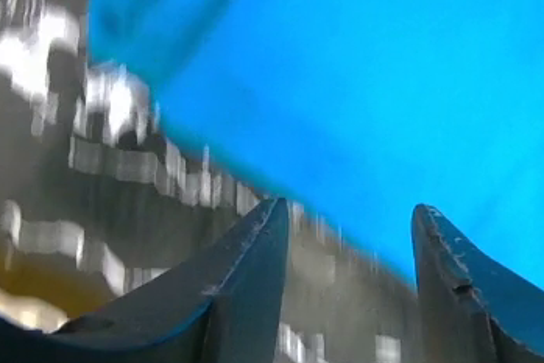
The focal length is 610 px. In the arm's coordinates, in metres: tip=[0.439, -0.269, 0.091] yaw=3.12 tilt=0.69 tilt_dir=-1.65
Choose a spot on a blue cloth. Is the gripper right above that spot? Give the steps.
Blue cloth: at (529, 0)
Where the gripper would land: (343, 177)
Offset right in the image ≈ 0.056 m
Offset up in the image ≈ 0.056 m
Image right, in the arm's axes = (cos(yaw), sin(yaw)) = (cos(3.12), sin(3.12)) = (-1.000, 0.022)
Image up, in the arm's axes = (-sin(yaw), cos(yaw)) = (-0.022, -1.000)
Move = offset right · image right + offset up · image up = 0.056 · (-1.000, 0.022) + 0.056 · (-0.022, -1.000) = (-0.057, -0.055) m
Target = tip + move = (0.439, -0.269) + (-0.057, -0.055) = (0.382, -0.324) m
Length of the move = √((-0.057)² + (-0.055)²) = 0.079 m
Lined up (within 0.02 m)? 0.079 ≥ 0.02, so no
